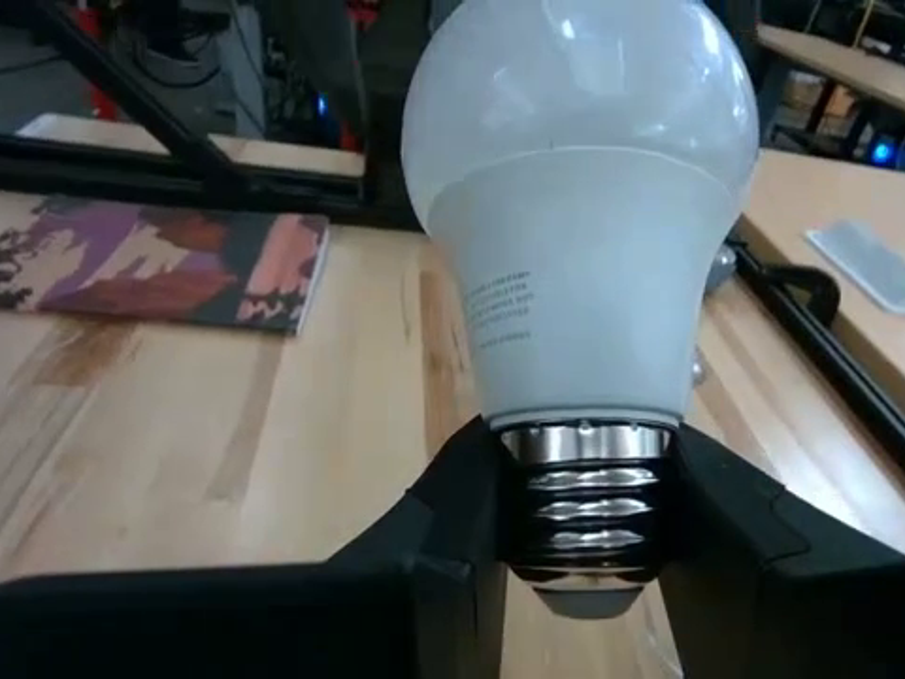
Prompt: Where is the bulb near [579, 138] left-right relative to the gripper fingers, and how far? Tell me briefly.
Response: 0.5 cm left.

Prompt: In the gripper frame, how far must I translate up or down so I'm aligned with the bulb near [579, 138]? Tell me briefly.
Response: Approximately 5.1 cm up.

